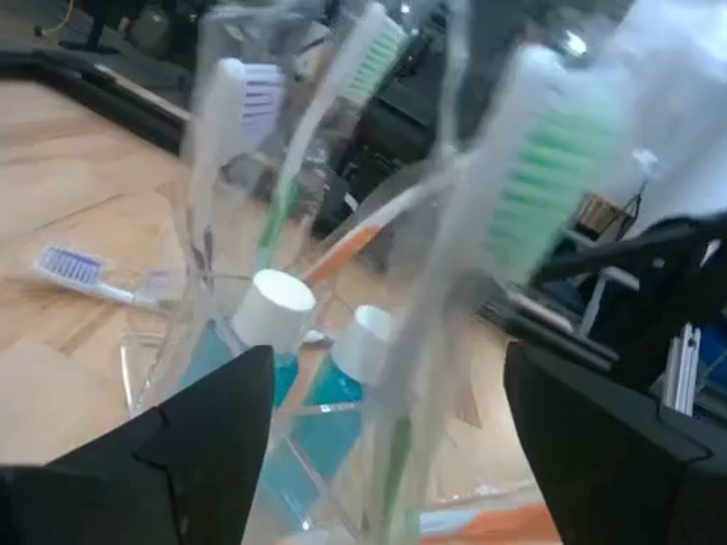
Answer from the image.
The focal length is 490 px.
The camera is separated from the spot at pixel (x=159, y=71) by 4.066m.
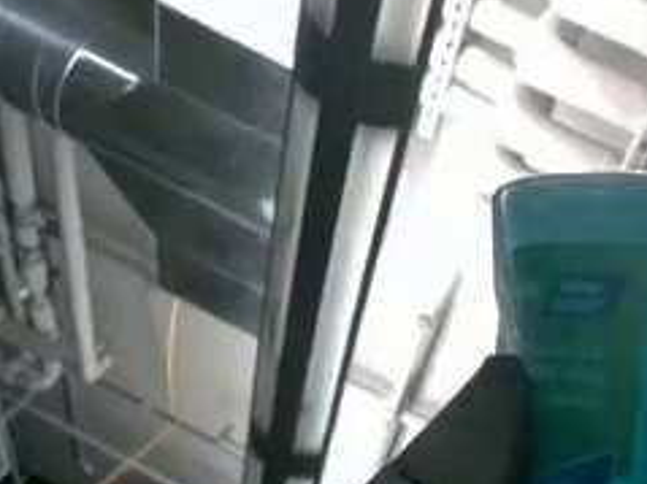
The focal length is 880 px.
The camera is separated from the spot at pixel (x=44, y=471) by 4.881m.
